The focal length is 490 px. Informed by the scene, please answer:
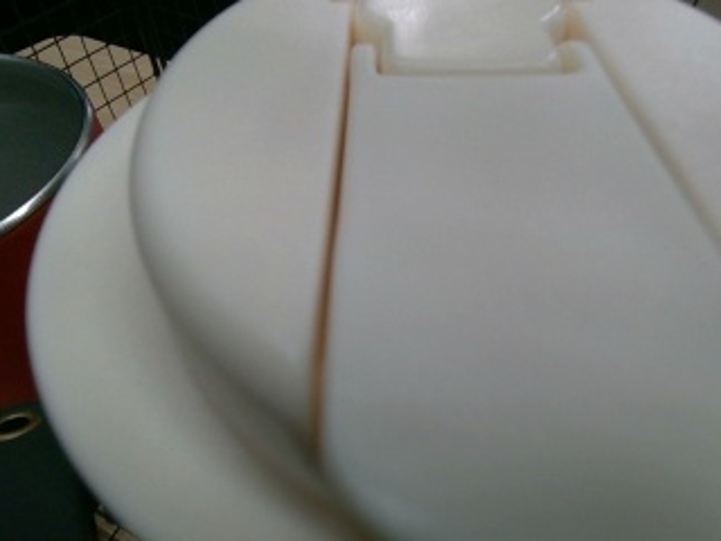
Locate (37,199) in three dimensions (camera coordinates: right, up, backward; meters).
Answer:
(-0.060, 0.013, -0.093)

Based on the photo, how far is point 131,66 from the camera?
0.448 m

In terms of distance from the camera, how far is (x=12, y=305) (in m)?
0.103

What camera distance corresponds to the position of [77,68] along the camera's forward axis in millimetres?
445

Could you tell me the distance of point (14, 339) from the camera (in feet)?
0.350

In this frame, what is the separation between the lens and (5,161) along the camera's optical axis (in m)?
0.150

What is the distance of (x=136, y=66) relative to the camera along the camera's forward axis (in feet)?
1.469

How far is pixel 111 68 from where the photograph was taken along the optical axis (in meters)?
0.445

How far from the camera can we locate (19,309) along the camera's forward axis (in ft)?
0.344

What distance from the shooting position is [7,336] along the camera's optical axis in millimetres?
107

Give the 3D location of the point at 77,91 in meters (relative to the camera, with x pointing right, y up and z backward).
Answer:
(-0.070, 0.045, -0.124)
